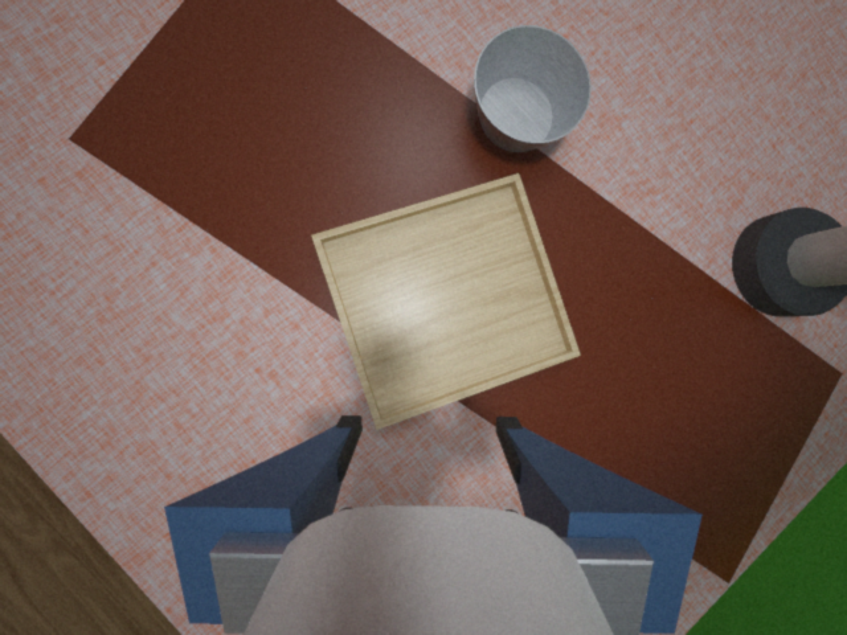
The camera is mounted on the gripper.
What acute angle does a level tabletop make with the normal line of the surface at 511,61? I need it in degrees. 23
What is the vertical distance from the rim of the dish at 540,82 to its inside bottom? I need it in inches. 1.2
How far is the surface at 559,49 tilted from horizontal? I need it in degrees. 72
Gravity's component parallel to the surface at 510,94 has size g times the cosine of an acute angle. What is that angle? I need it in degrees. 90
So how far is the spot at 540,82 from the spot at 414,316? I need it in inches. 8.5
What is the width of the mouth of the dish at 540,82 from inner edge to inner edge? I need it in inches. 3.3
